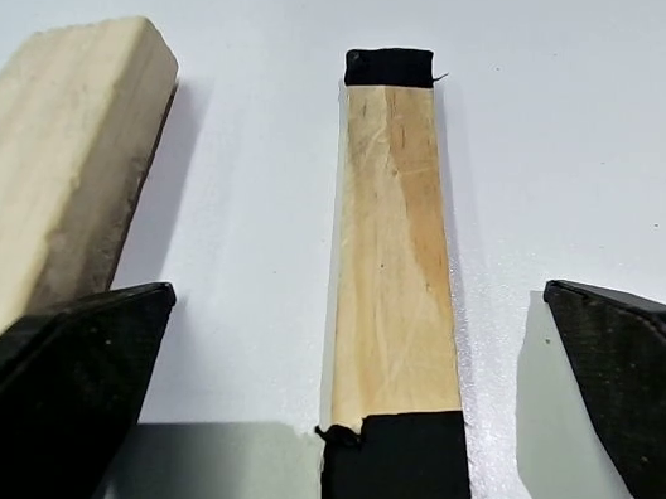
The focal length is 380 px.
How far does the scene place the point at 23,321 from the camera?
0.066 m

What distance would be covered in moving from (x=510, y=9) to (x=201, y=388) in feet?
0.592

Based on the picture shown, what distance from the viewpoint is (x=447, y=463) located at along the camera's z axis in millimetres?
67

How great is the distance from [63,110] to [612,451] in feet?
0.520

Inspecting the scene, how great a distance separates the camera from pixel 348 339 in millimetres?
80

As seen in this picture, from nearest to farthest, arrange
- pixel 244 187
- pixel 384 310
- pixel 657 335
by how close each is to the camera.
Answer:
1. pixel 657 335
2. pixel 384 310
3. pixel 244 187

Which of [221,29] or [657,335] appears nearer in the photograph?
[657,335]

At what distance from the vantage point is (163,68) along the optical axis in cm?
14.1

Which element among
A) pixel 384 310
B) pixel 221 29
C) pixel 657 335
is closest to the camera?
pixel 657 335

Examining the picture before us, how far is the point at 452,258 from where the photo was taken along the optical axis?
106 millimetres

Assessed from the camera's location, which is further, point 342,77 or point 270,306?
point 342,77

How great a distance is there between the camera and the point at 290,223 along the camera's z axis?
115mm

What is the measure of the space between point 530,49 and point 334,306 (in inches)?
4.93

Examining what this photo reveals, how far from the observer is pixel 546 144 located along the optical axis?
0.124m

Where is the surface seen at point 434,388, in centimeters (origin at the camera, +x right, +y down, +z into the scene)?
(2.0, 2.8, 7.4)

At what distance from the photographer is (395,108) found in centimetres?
11.6

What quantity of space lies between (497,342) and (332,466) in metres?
0.052

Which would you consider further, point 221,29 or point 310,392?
point 221,29

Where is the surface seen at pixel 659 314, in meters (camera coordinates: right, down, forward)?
(0.056, 0.011, 0.064)

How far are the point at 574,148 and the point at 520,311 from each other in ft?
0.203

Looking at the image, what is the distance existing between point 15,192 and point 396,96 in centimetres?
10.6

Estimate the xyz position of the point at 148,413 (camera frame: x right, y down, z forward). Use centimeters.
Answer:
(-4.4, 3.9, 9.0)

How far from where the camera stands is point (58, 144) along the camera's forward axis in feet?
0.353
